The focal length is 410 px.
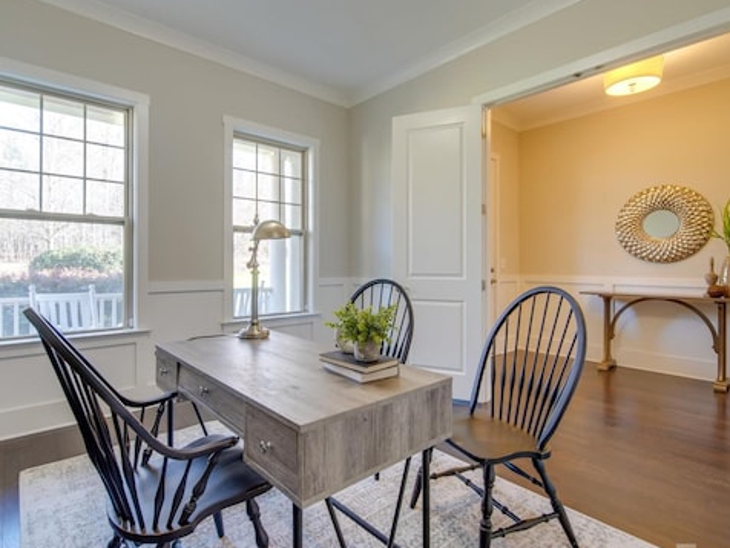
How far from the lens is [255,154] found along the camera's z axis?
12.3ft

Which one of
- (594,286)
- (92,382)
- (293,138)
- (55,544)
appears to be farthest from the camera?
(594,286)

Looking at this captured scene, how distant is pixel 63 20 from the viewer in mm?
2609

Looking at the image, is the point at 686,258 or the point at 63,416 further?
the point at 686,258

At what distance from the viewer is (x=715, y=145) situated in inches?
159

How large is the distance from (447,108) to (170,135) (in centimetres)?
227

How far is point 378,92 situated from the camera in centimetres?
410

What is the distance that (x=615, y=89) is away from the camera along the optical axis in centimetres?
365

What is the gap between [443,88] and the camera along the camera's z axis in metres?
3.52

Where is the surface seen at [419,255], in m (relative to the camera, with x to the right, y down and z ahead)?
(0.45, -0.16, 3.47)

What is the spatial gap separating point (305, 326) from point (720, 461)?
3.10 metres

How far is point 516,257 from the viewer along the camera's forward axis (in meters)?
5.46

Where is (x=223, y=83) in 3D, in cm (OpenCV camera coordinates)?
(-122, -164, 341)

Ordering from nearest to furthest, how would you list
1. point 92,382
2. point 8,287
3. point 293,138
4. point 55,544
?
1. point 92,382
2. point 55,544
3. point 8,287
4. point 293,138

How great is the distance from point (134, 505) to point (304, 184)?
3402 mm

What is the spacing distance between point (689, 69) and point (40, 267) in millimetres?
5720

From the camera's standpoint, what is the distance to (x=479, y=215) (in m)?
3.20

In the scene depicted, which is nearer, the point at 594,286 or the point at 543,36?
the point at 543,36

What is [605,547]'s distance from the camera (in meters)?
1.69

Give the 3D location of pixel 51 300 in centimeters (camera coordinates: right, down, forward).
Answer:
(-215, 18, 268)

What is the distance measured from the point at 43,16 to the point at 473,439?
3.56m

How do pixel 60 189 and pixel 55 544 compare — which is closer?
pixel 55 544

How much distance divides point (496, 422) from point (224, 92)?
325cm
